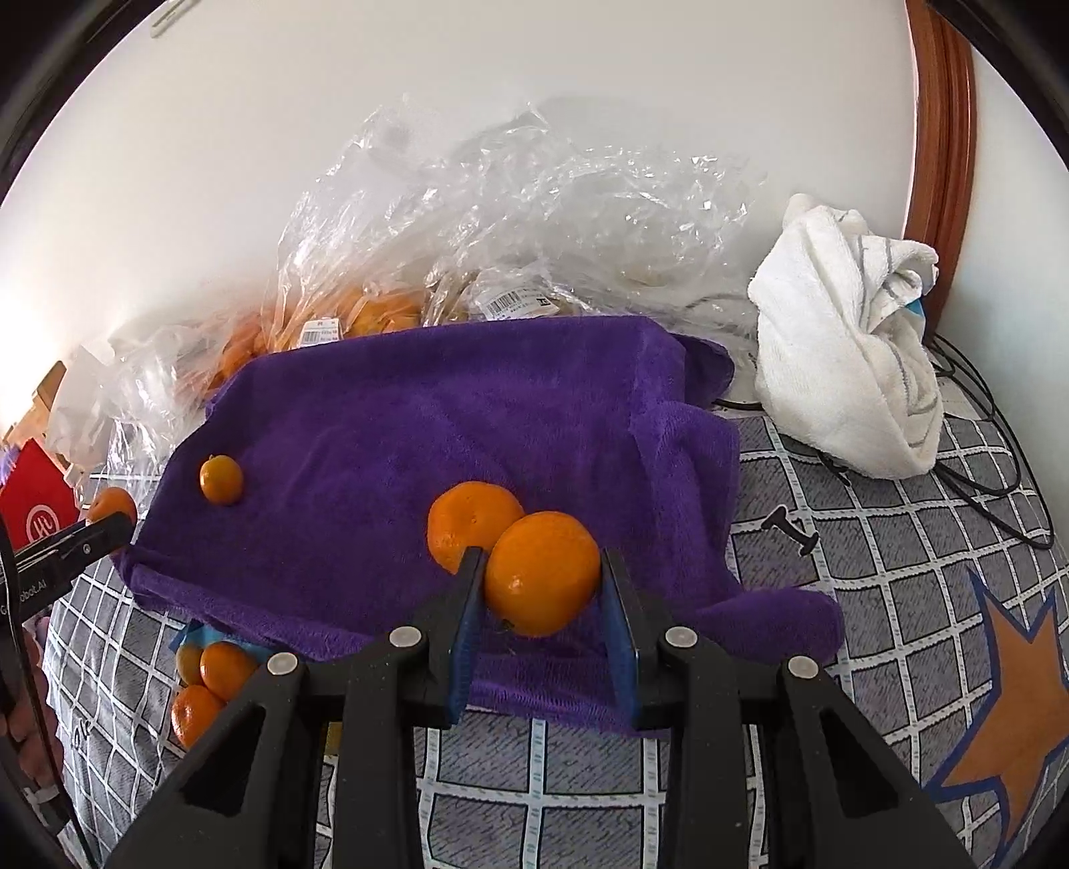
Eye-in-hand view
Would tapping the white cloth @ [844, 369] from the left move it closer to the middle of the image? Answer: no
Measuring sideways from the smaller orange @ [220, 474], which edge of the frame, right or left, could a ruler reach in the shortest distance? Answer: left
